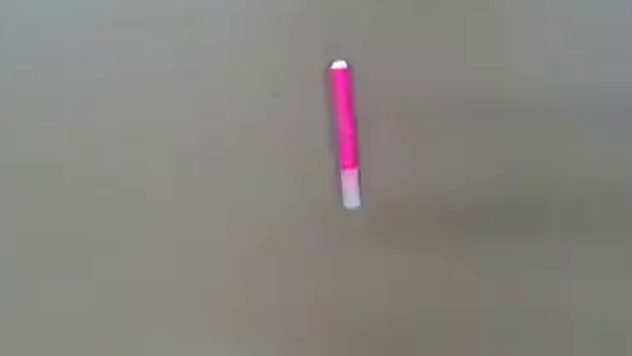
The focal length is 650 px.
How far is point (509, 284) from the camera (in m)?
0.624
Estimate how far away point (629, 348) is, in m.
0.639
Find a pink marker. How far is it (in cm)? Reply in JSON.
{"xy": [338, 71], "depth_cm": 57.2}
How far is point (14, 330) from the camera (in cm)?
63.1
